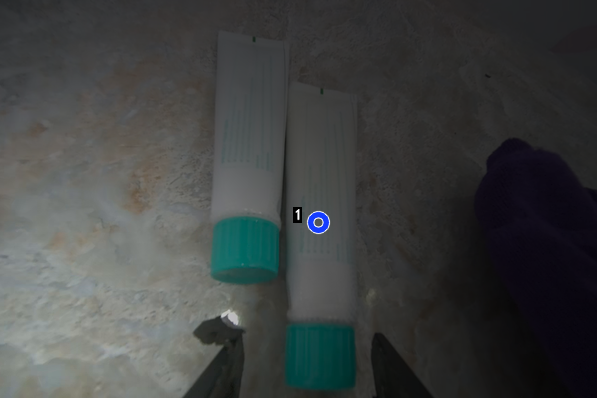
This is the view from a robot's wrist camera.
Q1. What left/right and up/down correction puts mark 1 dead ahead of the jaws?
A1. Right 0.4 centimetres and up 3.3 centimetres

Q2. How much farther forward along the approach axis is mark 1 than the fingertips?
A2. 3.2 centimetres

